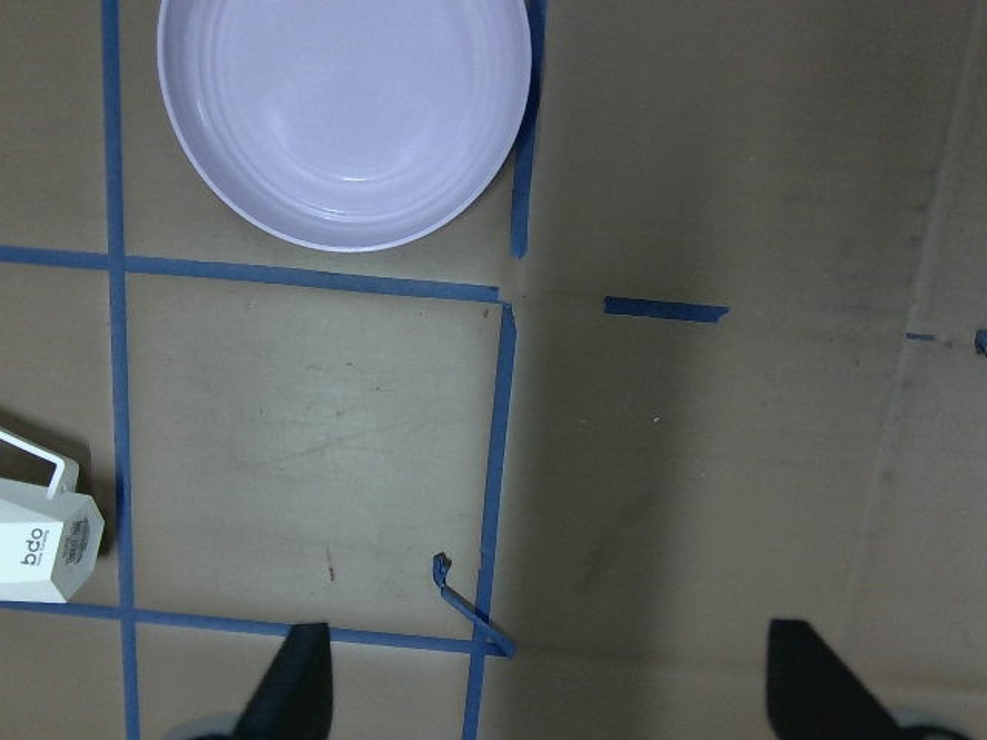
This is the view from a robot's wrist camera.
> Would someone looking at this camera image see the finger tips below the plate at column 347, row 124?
Yes
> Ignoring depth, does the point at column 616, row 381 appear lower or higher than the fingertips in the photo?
Higher
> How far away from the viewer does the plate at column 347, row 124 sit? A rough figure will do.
405 mm
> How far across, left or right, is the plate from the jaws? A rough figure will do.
Left: 98 mm
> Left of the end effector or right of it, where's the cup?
Left
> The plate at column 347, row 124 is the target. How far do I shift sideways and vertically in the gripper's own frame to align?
Left: 98 mm and up: 172 mm
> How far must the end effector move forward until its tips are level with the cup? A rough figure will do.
248 mm
